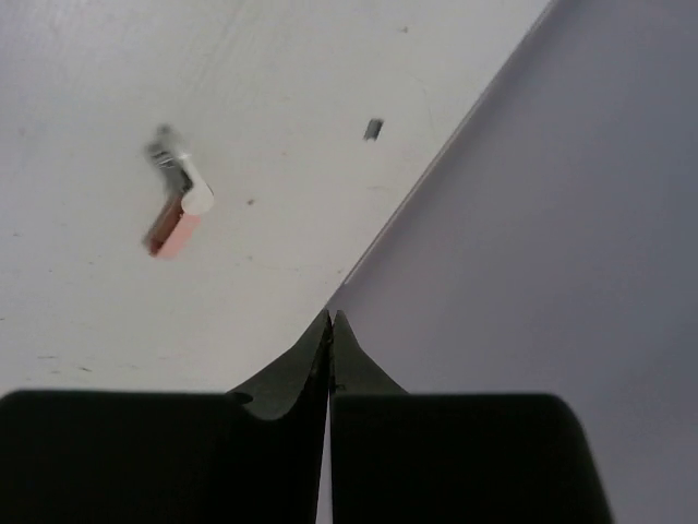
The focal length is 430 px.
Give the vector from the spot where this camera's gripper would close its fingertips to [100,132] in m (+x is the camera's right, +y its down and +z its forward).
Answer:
(-0.159, -0.107, 0.133)

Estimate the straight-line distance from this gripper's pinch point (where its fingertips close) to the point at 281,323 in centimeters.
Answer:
44.6

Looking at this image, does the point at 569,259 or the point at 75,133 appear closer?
the point at 75,133

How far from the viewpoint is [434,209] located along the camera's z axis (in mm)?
562

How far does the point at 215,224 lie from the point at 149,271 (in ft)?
0.24

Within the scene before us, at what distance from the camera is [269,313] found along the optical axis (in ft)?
1.80

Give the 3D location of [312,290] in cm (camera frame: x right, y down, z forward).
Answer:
(-4.9, 3.0, 57.2)

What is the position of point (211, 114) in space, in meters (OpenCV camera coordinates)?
(-0.104, -0.116, 0.319)

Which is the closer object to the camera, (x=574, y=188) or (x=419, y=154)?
(x=574, y=188)

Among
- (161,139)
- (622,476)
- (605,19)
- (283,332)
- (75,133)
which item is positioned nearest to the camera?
(75,133)

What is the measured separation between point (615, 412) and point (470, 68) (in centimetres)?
38.3

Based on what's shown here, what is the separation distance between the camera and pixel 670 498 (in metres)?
0.38

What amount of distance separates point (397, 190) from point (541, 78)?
0.692 ft

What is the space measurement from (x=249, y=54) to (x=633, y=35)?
404 mm

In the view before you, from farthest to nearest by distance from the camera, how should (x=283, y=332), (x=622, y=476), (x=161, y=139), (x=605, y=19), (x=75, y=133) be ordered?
(x=283, y=332), (x=605, y=19), (x=622, y=476), (x=161, y=139), (x=75, y=133)

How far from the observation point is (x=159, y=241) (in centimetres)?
37.1

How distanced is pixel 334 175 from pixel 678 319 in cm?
35.8

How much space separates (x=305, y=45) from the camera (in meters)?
0.33

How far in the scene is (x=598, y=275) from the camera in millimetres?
439

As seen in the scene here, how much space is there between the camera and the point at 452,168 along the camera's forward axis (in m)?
0.55

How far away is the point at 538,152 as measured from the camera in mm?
489

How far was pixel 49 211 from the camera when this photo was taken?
29.7 cm

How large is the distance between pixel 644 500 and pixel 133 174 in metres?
0.53

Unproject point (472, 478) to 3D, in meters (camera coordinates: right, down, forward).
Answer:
(0.009, 0.015, 0.030)

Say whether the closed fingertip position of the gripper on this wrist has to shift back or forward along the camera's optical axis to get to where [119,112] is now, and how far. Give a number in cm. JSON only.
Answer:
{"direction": "forward", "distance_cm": 13.1}

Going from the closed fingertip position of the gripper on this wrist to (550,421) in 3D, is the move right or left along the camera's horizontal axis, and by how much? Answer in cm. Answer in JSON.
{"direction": "right", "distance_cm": 2.2}

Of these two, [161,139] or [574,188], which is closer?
[161,139]
